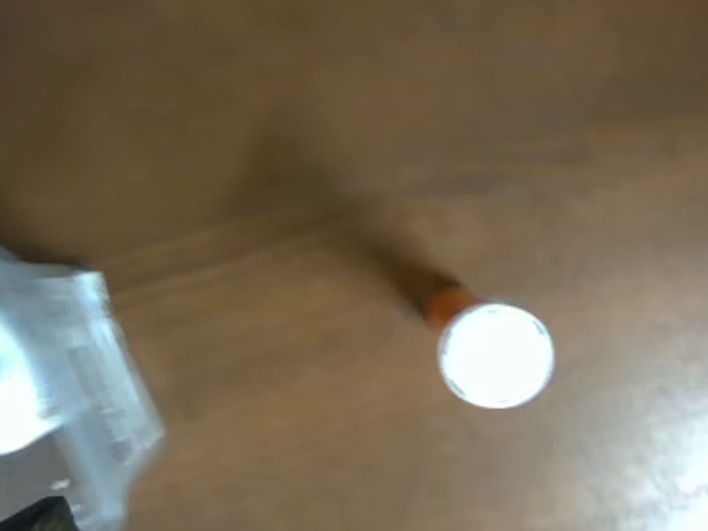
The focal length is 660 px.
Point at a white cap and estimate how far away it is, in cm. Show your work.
Pixel: (496, 342)
Endpoints: (439, 355), (553, 355)
Size in the image = 553 - 439 = 114 px
True size: about 3.7 cm
Distance from the camera = focal length * true size / size in the image = 660 * 3.7 / 114 = 21.4 cm
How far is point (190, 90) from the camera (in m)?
0.345
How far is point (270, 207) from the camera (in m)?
0.350
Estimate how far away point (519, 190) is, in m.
0.350
